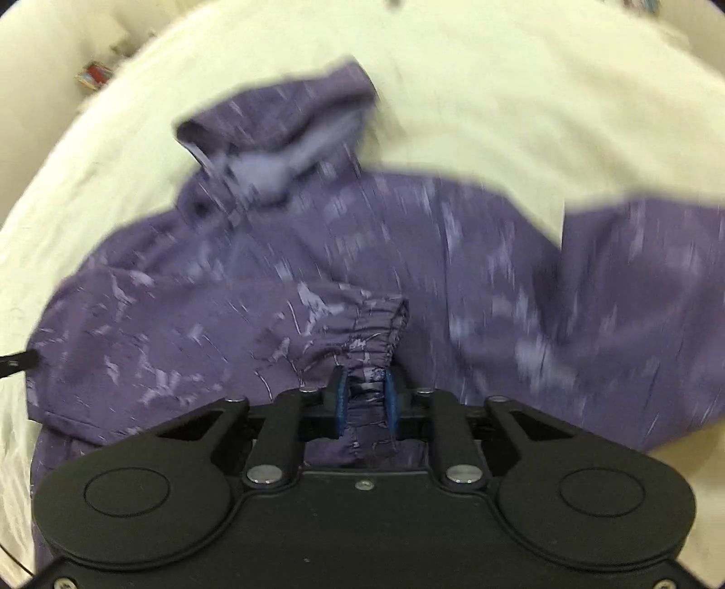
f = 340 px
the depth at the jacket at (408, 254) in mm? 195 millimeters
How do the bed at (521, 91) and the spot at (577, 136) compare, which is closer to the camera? The spot at (577, 136)
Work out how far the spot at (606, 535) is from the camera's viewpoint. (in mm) 35 millimeters
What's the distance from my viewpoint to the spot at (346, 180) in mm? 235 millimeters
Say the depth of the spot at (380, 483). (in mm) 57 millimeters
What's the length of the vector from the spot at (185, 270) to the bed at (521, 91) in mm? 356 millimeters
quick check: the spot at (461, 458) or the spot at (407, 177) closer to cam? The spot at (461, 458)
